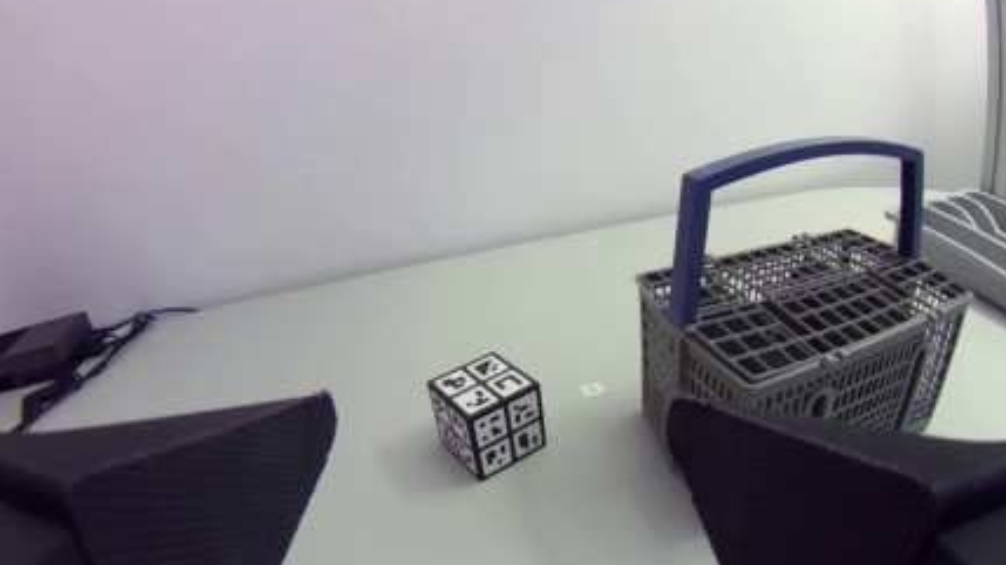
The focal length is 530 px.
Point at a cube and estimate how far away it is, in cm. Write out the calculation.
Pixel: (484, 395)
Edge pixels: (464, 363), (513, 462)
Size in the image = √((513 - 464)² + (462 - 363)²) = 110 px
True size ≈ 8.2 cm
Depth = focal length × true size / size in the image = 530 × 8.2 / 110 = 39.5 cm
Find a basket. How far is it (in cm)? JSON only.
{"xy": [800, 327], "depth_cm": 27.4}
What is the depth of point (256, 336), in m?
0.62
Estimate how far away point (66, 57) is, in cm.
53.9
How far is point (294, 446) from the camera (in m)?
0.08
